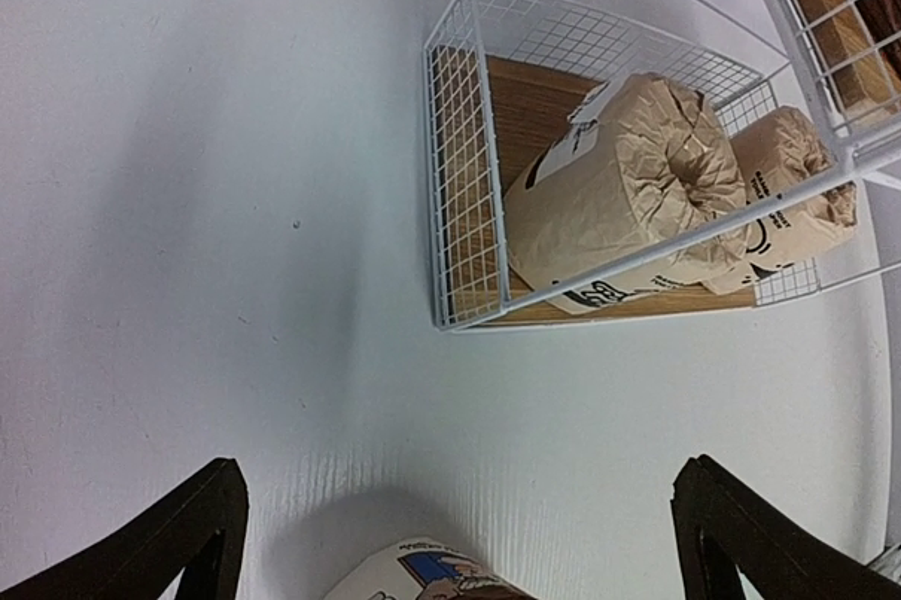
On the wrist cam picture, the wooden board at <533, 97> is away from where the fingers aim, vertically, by 0.024 metres up.
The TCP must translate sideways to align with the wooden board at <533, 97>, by 0.052 metres to the right.
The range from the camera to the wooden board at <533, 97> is 0.360 metres.
